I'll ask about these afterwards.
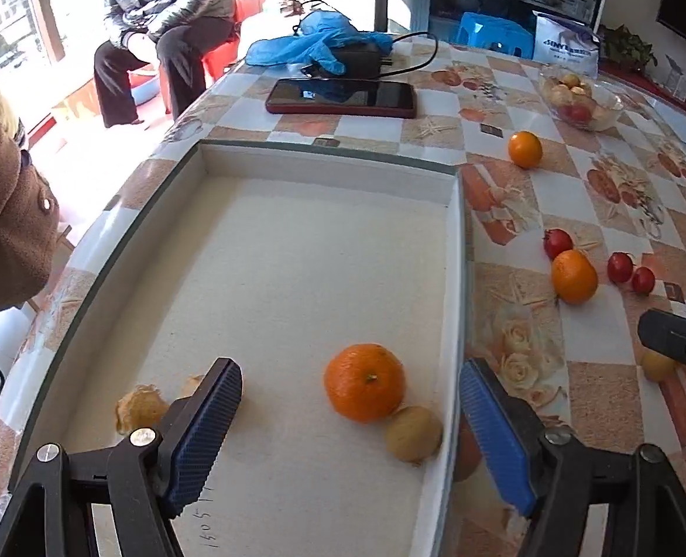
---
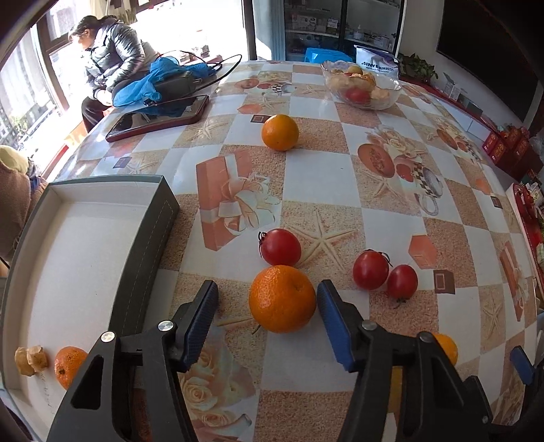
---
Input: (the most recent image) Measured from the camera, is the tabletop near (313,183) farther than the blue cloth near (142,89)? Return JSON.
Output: {"result": false}
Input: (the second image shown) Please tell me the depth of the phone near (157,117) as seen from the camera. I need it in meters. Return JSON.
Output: {"result_m": 0.229}
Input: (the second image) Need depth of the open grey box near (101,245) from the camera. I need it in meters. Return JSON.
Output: {"result_m": 0.139}
